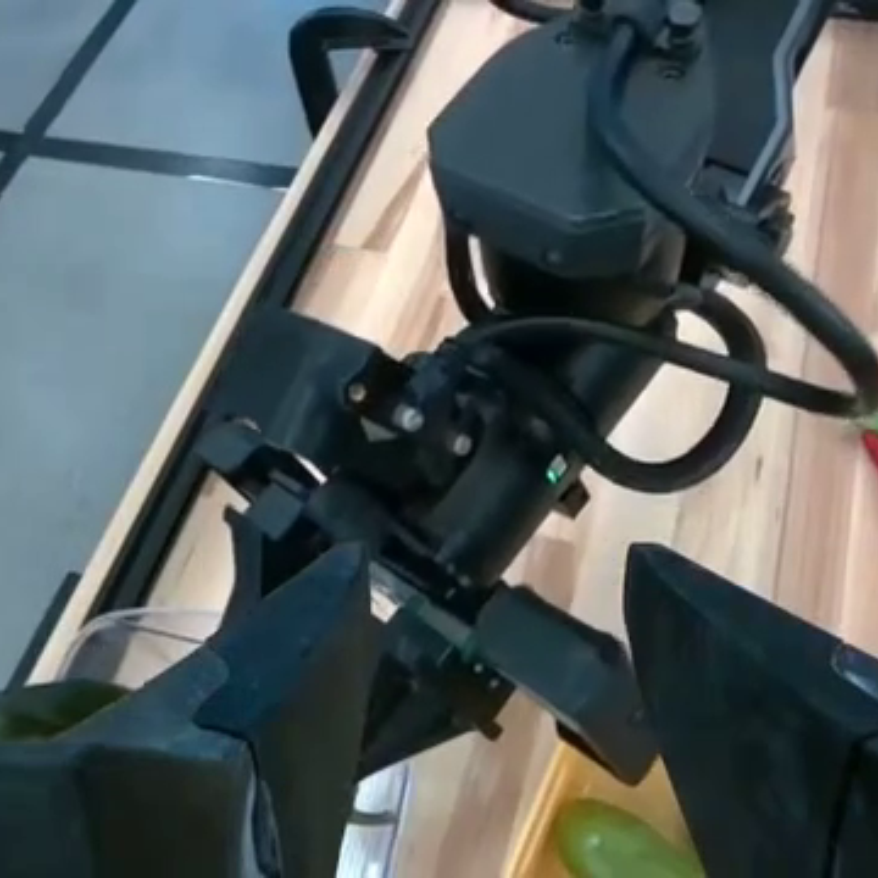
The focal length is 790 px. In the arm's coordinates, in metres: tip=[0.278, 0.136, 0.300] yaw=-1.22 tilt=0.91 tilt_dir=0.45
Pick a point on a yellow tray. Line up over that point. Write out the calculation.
Yellow tray: at (576, 781)
Spot straight below the gripper: (527, 810)
Offset right in the picture: about 0.022 m
Offset up in the picture: about 0.016 m
Picture right, in the arm's axes = (cos(yaw), sin(yaw)) = (cos(-1.22), sin(-1.22)) = (0.344, -0.939)
Picture up, in the arm's axes = (-sin(yaw), cos(yaw)) = (0.939, 0.344)
Move = offset right * picture right + offset up * picture up = 0.022 * (0.344, -0.939) + 0.016 * (0.939, 0.344) = (0.023, -0.015) m
Goal = tip + move = (0.278, 0.136) + (0.023, -0.015) = (0.301, 0.121) m
Distance to move = sqrt(0.023^2 + (-0.015)^2) = 0.027 m
Lined up already (within 0.02 m)? 0.027 >= 0.02, so no
